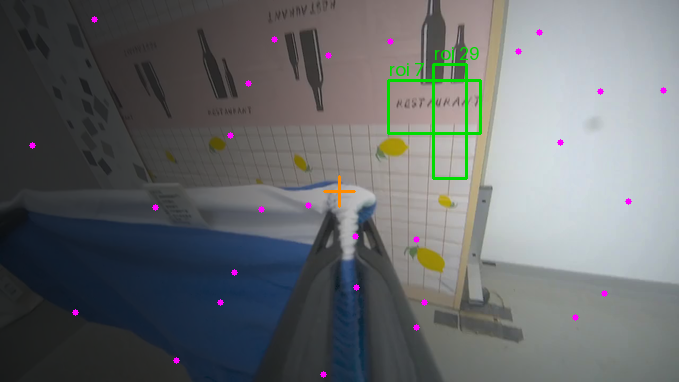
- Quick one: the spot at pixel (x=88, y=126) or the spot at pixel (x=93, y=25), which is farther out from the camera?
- The spot at pixel (x=88, y=126).
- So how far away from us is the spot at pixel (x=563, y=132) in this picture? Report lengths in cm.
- ~62.5 centimeters.
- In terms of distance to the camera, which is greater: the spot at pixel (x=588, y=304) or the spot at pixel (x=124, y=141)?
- The spot at pixel (x=124, y=141).
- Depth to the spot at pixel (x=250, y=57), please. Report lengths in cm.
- ~66.5 centimeters.
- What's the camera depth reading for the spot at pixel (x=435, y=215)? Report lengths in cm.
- ~68.4 centimeters.
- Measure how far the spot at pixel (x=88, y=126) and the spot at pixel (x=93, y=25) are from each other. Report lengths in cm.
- ~48.8 centimeters.
